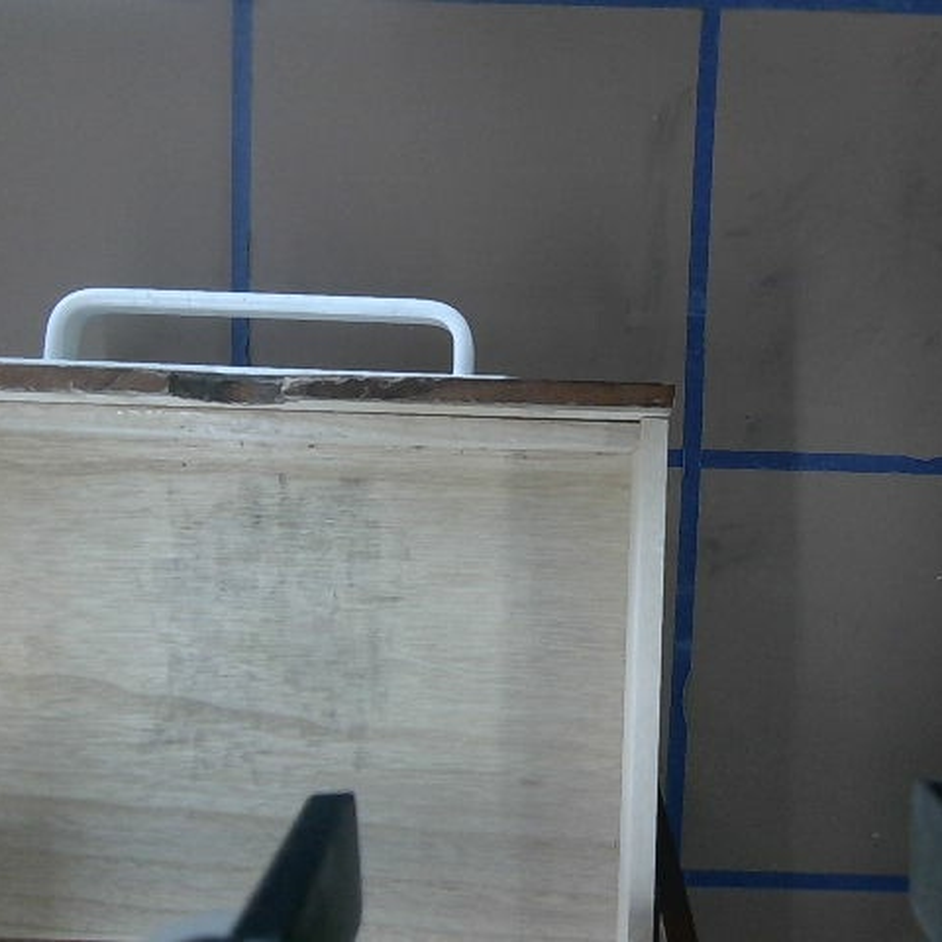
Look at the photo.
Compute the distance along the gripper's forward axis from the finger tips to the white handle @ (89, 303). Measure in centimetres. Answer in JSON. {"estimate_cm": 19.7}
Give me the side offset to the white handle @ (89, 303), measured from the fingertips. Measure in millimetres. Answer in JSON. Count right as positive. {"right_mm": -193}
